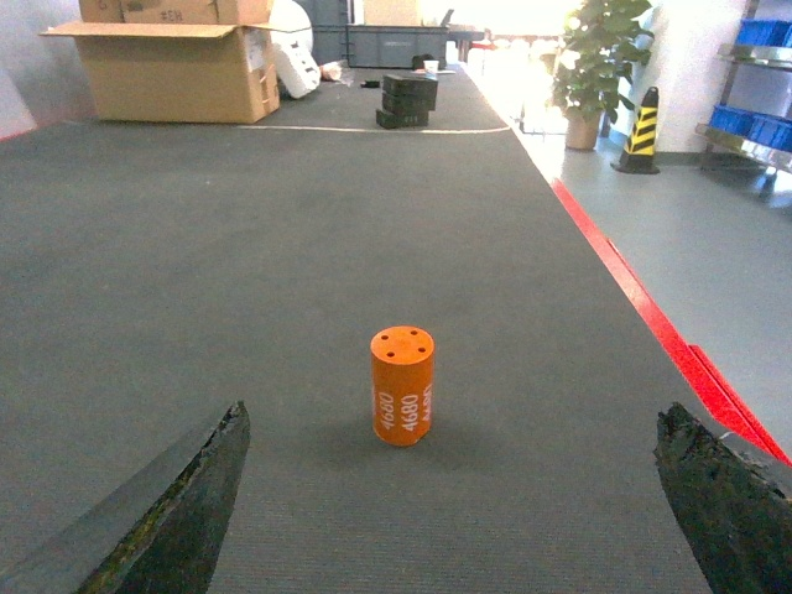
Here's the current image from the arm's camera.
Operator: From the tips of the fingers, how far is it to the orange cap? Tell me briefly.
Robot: roughly 244 mm
